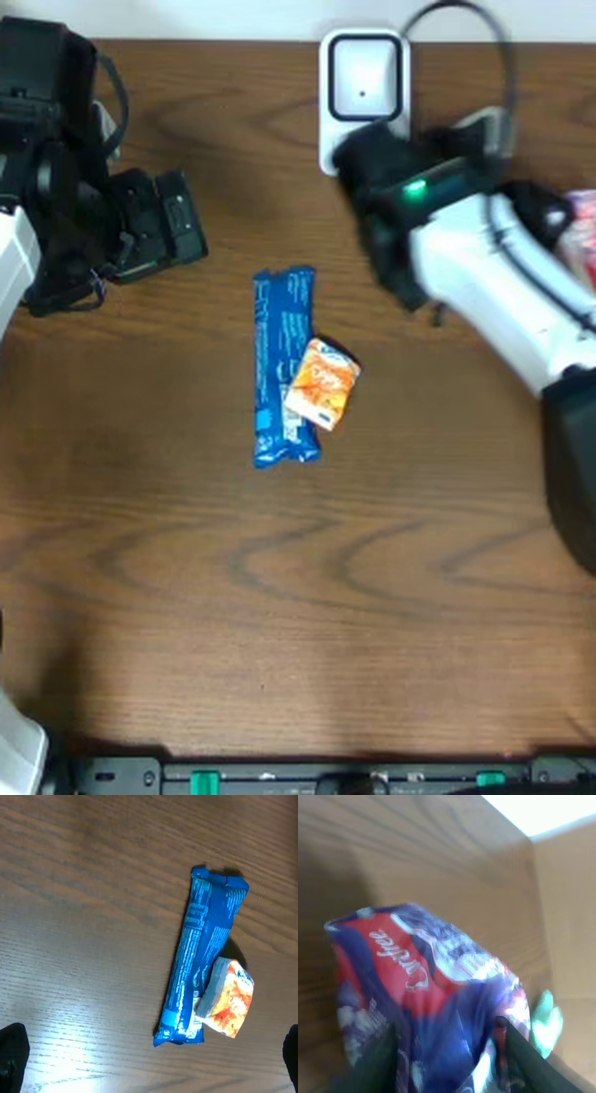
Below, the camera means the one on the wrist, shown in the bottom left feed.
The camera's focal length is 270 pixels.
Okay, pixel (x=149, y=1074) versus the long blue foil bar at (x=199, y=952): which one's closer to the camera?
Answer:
the long blue foil bar at (x=199, y=952)
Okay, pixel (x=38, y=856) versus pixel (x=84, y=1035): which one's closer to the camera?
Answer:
pixel (x=38, y=856)
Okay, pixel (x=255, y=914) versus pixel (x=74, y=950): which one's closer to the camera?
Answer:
pixel (x=74, y=950)
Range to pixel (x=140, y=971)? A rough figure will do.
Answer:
~12 inches
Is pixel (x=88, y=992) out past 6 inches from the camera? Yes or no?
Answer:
yes
